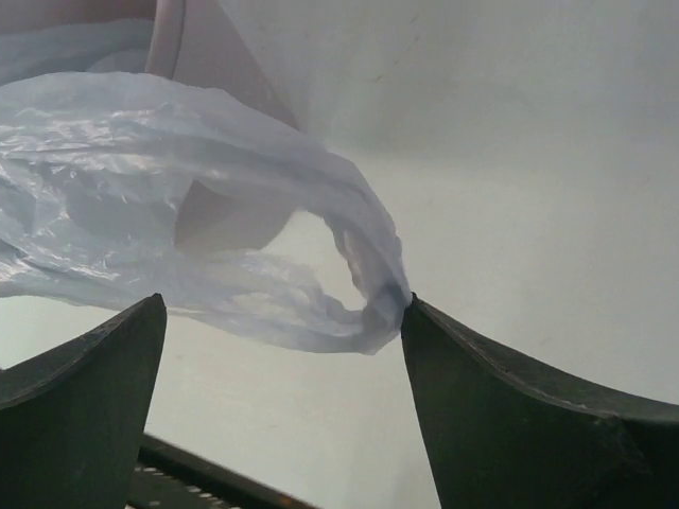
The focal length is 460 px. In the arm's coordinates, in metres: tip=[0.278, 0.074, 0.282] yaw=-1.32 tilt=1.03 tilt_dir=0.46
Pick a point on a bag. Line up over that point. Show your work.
Bag: at (98, 180)
Where the gripper would land: (380, 303)
Error right in the picture ≈ -0.072 m
Error up in the picture ≈ 0.047 m
Picture right, in the arm's axes = (cos(yaw), sin(yaw)) = (cos(-1.32), sin(-1.32)) = (0.248, -0.969)
Picture up, in the arm's axes = (-sin(yaw), cos(yaw)) = (0.969, 0.248)
Move = error right × picture right + error up × picture up = -0.072 × (0.248, -0.969) + 0.047 × (0.969, 0.248) = (0.028, 0.081) m
Target = tip + move = (0.278, 0.074) + (0.028, 0.081) = (0.306, 0.155) m
Length of the move = √(0.028² + 0.081²) = 0.086 m
Already lined up (within 0.02 m)? 0.086 ≥ 0.02, so no
